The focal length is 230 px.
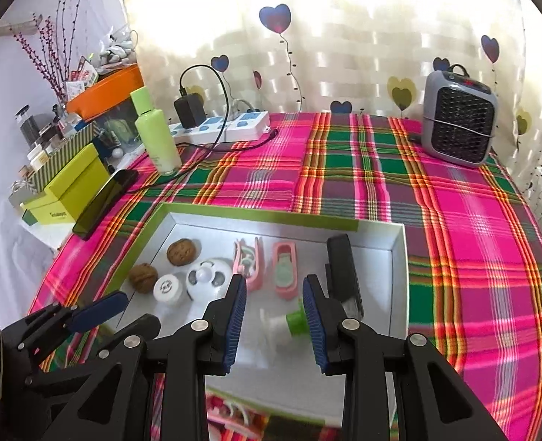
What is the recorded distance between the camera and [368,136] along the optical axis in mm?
324

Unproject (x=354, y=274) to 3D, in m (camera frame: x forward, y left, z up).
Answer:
(0.147, -0.058, -0.037)

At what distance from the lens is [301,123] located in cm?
38.9

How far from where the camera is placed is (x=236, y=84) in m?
0.46

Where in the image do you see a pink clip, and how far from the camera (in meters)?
(233, 417), 0.105 meters

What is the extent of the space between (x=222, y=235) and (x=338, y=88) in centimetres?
37.1

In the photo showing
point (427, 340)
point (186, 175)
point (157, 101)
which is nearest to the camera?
point (427, 340)

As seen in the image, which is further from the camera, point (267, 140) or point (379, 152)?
point (267, 140)

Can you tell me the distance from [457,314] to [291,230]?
6.56 inches

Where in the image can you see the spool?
(289,324)

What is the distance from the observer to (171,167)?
341mm

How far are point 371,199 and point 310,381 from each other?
186mm

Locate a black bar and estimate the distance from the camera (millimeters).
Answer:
[343,268], 152 millimeters

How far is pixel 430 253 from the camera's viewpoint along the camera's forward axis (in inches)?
6.77

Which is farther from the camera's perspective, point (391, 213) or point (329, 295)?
point (391, 213)

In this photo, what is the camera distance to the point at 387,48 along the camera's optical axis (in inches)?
11.89

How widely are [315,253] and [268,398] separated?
0.13 meters

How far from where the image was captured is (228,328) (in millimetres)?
78

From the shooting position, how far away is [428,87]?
0.21 meters

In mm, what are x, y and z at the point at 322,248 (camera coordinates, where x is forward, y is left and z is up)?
(198, -46, -25)
